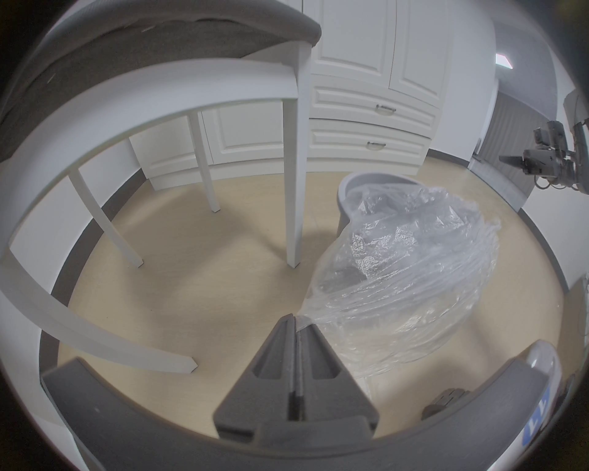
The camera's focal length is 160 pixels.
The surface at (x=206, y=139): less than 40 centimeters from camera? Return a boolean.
False

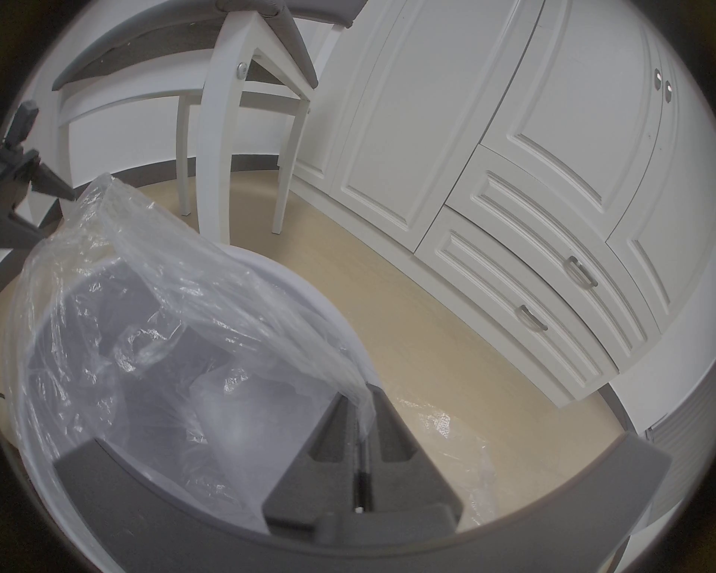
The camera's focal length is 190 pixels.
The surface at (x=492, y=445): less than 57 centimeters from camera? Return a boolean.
True

